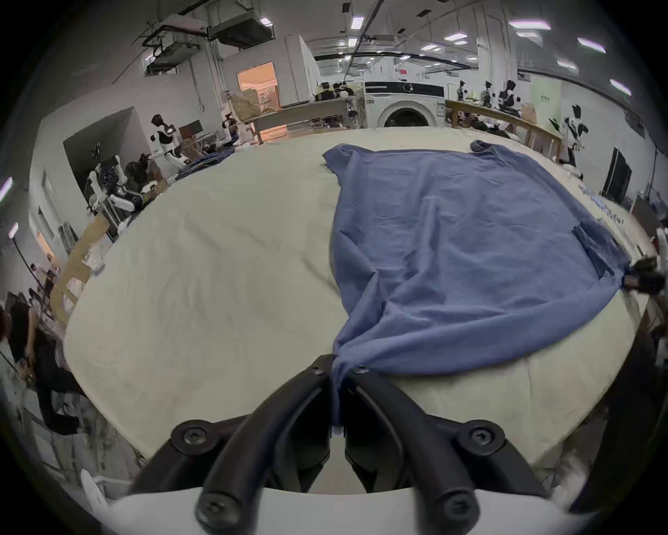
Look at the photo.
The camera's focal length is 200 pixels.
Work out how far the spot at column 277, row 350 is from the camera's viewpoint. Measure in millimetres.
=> 142 mm
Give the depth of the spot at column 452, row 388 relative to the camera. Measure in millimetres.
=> 104 mm
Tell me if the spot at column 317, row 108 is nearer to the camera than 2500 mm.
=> yes
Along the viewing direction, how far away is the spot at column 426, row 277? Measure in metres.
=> 0.17 m
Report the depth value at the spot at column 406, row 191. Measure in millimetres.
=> 265 mm
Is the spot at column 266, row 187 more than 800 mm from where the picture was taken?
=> no
